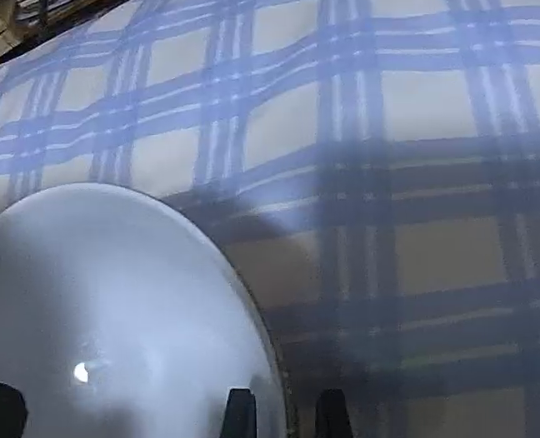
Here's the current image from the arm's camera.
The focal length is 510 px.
Depth reading at the plate at pixel <92, 321>?
Approx. 143mm.

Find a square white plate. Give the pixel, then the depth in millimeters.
I can't answer that: there isn't a square white plate in the photo.

